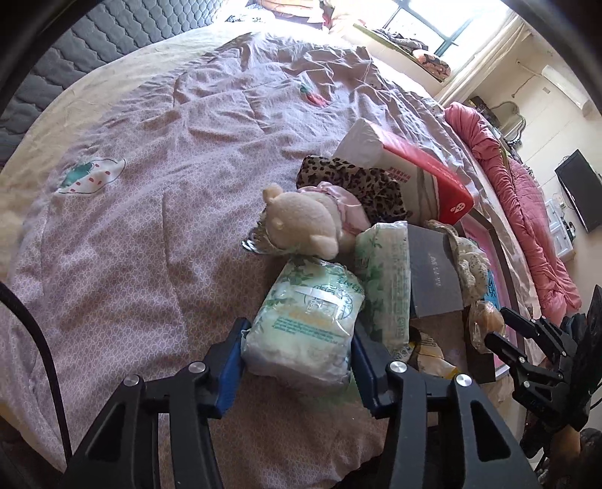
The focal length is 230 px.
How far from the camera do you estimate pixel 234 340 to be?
0.10 meters

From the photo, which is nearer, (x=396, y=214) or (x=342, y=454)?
(x=342, y=454)

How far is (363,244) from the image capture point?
12.5cm

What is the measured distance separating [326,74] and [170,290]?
1.661ft

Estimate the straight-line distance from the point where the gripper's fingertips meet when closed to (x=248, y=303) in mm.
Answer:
38

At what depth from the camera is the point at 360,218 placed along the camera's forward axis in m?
0.15

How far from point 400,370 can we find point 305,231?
0.08 m

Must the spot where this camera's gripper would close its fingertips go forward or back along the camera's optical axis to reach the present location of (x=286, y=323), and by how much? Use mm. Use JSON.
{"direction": "back", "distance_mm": 33}

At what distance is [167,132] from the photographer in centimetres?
16.5

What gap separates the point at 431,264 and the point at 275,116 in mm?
255

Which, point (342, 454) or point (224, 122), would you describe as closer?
point (342, 454)

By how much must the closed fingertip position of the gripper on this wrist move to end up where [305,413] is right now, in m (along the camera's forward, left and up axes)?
(0.005, -0.005, -0.069)

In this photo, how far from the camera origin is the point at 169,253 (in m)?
0.14

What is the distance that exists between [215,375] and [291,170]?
20.6cm

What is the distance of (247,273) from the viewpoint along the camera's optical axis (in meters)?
0.15

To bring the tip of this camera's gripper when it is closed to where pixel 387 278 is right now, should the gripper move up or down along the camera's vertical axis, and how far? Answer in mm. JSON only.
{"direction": "up", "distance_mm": 27}

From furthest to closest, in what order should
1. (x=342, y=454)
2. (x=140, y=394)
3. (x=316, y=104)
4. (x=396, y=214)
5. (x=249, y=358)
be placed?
(x=316, y=104)
(x=396, y=214)
(x=342, y=454)
(x=249, y=358)
(x=140, y=394)

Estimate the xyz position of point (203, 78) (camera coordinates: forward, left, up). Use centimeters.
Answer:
(23.5, 13.9, 27.1)

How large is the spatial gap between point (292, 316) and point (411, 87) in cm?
154.2

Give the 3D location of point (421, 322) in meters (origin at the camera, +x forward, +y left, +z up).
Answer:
(0.220, -0.133, -0.064)

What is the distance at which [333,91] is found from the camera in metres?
0.39

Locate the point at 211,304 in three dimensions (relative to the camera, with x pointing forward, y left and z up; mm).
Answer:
(138, 55, -26)

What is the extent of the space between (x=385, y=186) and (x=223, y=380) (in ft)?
0.59

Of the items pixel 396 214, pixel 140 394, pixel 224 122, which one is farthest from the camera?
pixel 224 122

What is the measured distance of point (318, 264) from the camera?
0.13 m

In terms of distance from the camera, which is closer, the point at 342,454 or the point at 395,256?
the point at 395,256

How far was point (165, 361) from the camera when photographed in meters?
0.11
